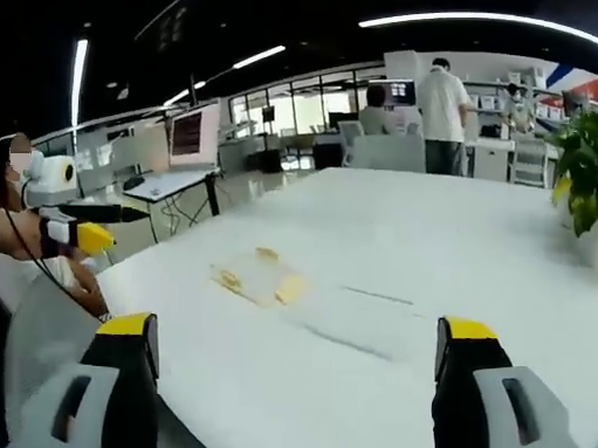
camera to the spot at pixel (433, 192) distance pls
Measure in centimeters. 78.9 centimeters
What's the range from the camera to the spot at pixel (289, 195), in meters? 0.923 meters
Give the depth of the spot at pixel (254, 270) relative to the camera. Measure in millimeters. 478 millimeters
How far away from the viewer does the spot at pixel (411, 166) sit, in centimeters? 136.4 centimeters
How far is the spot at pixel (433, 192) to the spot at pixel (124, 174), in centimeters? 586.5 centimeters
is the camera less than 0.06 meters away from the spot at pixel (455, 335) no
